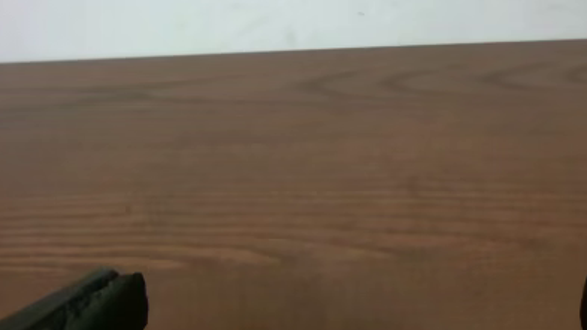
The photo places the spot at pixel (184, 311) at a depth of 0.310 meters.
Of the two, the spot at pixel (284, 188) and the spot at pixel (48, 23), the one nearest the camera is the spot at pixel (284, 188).
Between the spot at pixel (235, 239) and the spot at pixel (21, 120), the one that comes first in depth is the spot at pixel (235, 239).
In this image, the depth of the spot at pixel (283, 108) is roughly 0.498 meters.
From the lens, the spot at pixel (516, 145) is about 0.403 meters away.
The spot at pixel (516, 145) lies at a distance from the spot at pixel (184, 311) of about 0.293 meters.
